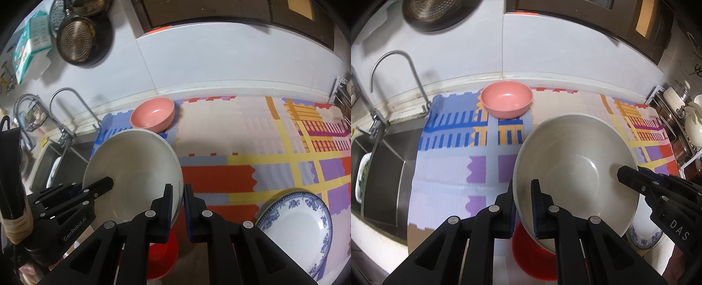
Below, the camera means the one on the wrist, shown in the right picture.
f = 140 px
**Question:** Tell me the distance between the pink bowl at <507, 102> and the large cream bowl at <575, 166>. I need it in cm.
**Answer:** Just about 27.1 centimeters.

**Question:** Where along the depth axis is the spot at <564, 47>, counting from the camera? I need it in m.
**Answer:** Roughly 0.293 meters.

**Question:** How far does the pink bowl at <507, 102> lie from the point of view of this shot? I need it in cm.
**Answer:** It's 34.6 centimeters away.

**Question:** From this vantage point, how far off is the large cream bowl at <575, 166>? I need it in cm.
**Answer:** Somewhere near 14.3 centimeters.

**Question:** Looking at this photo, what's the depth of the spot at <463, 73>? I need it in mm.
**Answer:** Roughly 326 millimeters from the viewpoint.

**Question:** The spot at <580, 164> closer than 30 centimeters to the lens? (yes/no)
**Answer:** yes

